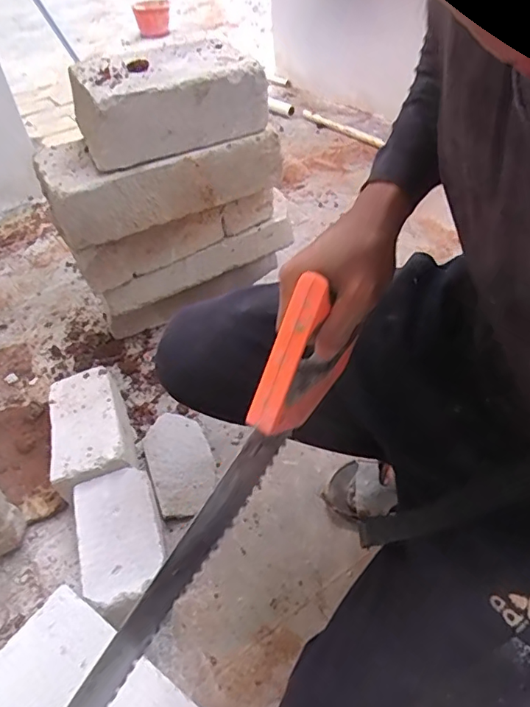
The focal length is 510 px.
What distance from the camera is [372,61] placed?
2.085 metres

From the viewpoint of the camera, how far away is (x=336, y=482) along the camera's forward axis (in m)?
0.771

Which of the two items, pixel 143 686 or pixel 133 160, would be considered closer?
pixel 143 686

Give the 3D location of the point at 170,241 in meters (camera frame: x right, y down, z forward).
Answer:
(-0.168, -0.200, 0.915)

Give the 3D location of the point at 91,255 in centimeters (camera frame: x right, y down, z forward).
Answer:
(-27.7, -15.6, 82.2)

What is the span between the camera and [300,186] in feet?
5.003

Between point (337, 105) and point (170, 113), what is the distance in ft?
5.292

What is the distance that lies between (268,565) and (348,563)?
0.112 m

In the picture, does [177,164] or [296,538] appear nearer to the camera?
[296,538]

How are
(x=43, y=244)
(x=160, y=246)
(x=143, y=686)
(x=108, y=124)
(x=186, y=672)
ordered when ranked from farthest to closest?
(x=43, y=244) → (x=160, y=246) → (x=108, y=124) → (x=186, y=672) → (x=143, y=686)

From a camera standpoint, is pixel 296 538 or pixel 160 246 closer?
pixel 296 538

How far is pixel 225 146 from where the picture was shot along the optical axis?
83.3 centimetres

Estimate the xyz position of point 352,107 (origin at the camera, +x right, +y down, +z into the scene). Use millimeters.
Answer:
(359, -1013, 2114)

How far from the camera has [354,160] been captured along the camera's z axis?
5.552 ft

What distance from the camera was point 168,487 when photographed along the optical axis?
0.788 m

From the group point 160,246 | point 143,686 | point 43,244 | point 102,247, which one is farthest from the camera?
point 43,244

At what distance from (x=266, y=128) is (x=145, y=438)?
1.848 feet

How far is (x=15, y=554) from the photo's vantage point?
748 millimetres

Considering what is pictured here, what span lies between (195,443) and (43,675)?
1.501ft

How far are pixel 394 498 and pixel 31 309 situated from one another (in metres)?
0.906

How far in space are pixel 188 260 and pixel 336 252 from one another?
64.8 centimetres

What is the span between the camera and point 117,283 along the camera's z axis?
35.45 inches

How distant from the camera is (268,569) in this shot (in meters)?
0.718
